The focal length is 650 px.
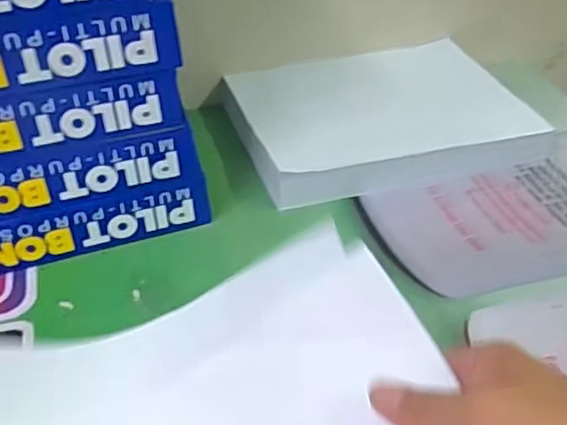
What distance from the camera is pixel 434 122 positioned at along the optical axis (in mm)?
659

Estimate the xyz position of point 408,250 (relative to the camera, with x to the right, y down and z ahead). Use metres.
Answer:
(0.103, 0.031, 0.543)

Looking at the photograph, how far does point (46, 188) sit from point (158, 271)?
4.19 inches

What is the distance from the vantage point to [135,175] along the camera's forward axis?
0.511m

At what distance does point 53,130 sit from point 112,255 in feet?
0.387

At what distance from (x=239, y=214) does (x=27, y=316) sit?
0.638 ft

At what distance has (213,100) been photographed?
2.384 ft

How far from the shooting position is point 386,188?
1.979ft

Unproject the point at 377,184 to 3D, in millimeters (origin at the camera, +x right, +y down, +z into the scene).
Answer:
(87, -26, 608)

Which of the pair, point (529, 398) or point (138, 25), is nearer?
point (529, 398)

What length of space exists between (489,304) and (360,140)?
22.3 cm

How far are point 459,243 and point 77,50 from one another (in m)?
0.336

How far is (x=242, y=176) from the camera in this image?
627 mm

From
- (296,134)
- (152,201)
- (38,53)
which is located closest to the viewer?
(38,53)

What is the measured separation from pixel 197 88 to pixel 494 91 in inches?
12.42

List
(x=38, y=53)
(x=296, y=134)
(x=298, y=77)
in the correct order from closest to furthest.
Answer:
(x=38, y=53), (x=296, y=134), (x=298, y=77)

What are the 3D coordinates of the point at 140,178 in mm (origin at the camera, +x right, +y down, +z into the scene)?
(-113, -27, 514)

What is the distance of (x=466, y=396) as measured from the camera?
286 millimetres

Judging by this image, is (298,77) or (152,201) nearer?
(152,201)

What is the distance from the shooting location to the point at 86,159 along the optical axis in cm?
49.1

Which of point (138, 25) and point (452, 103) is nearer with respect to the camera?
point (138, 25)

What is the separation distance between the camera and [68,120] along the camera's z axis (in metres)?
0.465

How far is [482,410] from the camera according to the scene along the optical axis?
277 millimetres
